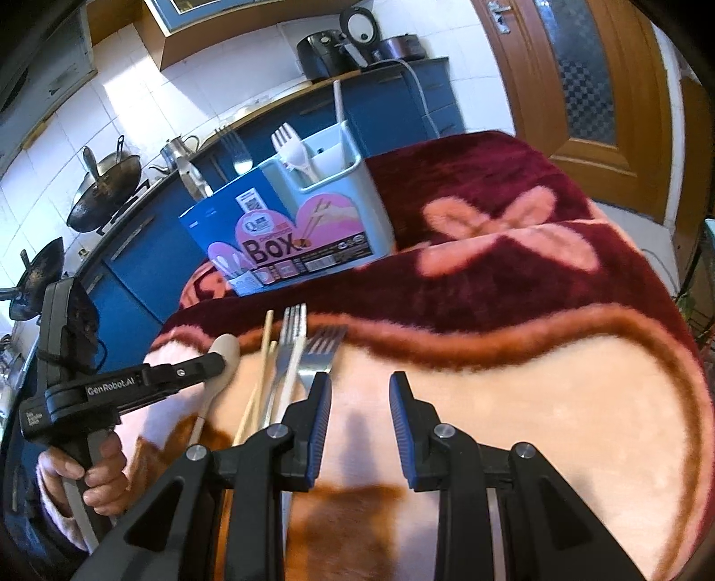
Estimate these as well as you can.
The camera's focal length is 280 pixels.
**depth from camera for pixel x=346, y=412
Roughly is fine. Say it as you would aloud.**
Fifteen centimetres

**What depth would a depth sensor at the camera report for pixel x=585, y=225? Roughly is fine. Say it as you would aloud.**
Sixteen centimetres

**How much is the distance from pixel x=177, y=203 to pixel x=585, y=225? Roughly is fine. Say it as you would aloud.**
Seventy-five centimetres

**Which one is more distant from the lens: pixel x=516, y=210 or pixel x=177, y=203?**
Pixel x=177, y=203

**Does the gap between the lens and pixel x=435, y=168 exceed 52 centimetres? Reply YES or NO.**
NO

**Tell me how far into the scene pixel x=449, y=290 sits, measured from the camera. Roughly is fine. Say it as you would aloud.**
Seventeen centimetres

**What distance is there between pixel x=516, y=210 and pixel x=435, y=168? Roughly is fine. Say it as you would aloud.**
Fifteen centimetres

